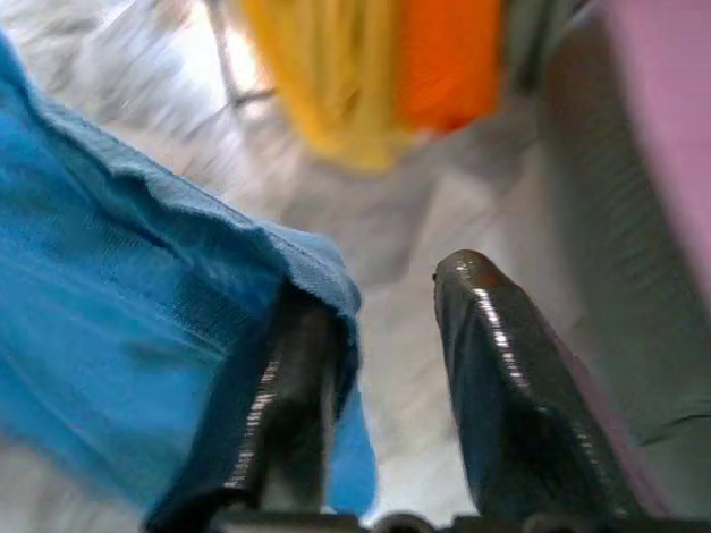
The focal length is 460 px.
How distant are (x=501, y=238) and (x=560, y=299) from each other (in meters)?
0.158

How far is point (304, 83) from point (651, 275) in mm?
527

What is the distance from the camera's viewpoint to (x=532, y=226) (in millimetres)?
890

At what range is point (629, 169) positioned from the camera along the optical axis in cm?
49.7

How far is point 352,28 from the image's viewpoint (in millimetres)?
594

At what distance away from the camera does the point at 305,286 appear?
0.256 feet

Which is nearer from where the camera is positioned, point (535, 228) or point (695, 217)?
point (695, 217)

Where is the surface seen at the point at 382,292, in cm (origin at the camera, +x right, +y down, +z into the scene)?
(5.1, 4.8, 86.6)

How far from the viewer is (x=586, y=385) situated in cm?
6.2

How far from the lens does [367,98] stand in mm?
653

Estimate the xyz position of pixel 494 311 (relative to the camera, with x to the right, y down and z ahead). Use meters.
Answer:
(0.021, 0.007, 0.070)

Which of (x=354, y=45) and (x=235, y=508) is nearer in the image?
(x=235, y=508)

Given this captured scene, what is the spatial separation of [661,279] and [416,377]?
1.433 ft

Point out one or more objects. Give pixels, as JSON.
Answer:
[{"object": "hem", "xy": [299, 265]}]

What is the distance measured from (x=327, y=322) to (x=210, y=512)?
1.20 inches

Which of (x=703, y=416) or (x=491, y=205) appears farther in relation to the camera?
(x=491, y=205)

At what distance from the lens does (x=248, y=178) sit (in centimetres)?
103.7

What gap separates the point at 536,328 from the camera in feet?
0.219
